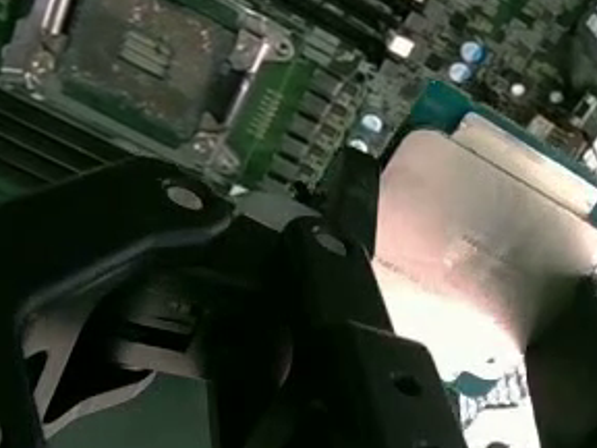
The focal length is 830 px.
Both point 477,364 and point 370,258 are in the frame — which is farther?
point 477,364

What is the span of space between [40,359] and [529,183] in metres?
0.084

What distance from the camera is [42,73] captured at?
0.353 metres

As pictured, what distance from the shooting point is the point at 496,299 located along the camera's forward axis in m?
0.147

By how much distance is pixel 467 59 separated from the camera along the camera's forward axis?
322 mm

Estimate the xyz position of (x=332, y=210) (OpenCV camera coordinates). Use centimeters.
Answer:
(0.6, -0.2, 12.8)

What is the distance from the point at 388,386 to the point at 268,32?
270mm

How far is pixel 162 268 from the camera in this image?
0.102 meters

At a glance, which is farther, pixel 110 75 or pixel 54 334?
pixel 110 75

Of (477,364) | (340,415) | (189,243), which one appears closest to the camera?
(340,415)

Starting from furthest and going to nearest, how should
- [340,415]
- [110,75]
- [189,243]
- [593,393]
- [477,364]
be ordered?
[110,75] → [477,364] → [593,393] → [189,243] → [340,415]

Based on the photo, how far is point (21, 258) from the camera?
0.290 ft

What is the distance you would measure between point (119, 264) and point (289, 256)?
0.076ft

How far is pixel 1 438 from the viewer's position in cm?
6.8

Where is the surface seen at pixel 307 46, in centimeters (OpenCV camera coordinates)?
(0.5, -7.0, 33.7)

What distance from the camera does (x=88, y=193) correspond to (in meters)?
0.103

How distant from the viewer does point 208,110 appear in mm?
354

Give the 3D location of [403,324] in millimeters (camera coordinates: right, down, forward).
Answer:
(19, 19, 150)

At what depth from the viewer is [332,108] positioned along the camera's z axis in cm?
34.6

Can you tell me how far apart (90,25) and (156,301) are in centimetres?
26.2

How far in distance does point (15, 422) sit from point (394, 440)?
33 mm

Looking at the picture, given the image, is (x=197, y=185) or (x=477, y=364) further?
(x=477, y=364)

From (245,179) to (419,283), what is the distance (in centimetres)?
22.6
